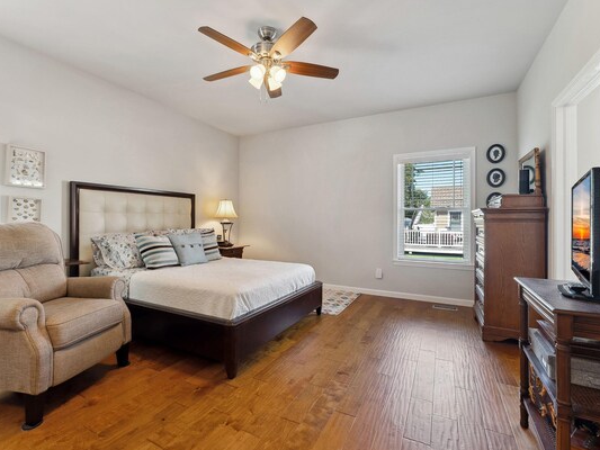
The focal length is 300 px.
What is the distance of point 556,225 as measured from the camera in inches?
102

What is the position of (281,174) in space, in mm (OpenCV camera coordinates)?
(-328, -858, 5186)

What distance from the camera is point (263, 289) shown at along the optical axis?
256cm

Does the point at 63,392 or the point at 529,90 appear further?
the point at 529,90

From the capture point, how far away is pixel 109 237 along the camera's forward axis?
9.94 ft

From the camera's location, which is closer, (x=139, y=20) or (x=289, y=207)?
(x=139, y=20)

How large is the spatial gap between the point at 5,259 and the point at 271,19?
2592mm

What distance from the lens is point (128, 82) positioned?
3.32 m

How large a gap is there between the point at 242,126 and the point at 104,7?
112 inches

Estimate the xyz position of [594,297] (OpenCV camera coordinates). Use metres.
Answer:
(1.19, 0.29, 1.32)

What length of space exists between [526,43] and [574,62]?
811 millimetres

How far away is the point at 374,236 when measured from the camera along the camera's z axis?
15.0 feet

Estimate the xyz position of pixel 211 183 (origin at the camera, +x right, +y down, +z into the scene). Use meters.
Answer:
(-1.47, -0.67, 4.88)

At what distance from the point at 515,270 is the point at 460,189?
153cm

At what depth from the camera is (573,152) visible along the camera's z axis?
2.52 m

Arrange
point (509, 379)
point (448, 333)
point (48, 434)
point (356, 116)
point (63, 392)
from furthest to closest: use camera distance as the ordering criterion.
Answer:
point (356, 116) > point (448, 333) > point (509, 379) > point (63, 392) > point (48, 434)

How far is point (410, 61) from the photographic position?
301cm

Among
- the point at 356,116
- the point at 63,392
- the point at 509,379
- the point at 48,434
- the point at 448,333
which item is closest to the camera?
the point at 48,434

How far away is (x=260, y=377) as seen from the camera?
222cm

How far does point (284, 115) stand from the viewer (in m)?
4.46

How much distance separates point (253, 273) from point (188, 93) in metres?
2.40

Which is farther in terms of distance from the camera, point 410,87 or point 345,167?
point 345,167

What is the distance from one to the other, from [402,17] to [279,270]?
2365mm
